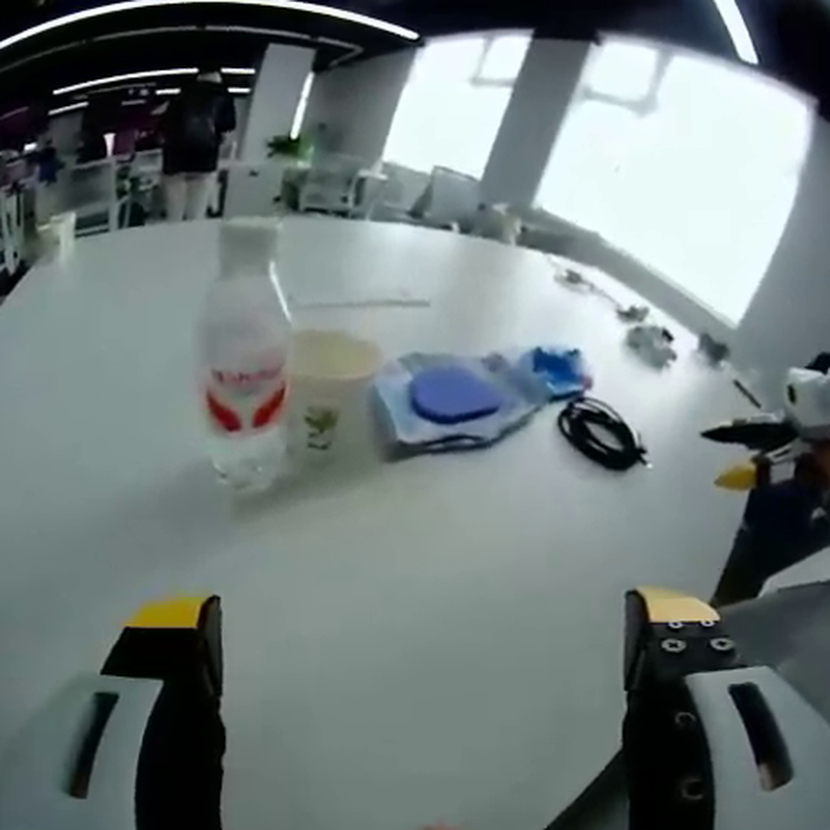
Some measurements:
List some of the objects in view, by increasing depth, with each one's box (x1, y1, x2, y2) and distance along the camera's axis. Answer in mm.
1. clear plastic water bottle: [198, 218, 292, 491], 169 mm
2. paper cup: [289, 330, 383, 464], 246 mm
3. blue plastic wrapper: [374, 346, 588, 456], 435 mm
4. coiled black cable: [558, 397, 648, 471], 443 mm
5. green potted plant: [267, 135, 312, 161], 2561 mm
6. white chair: [296, 157, 366, 215], 2659 mm

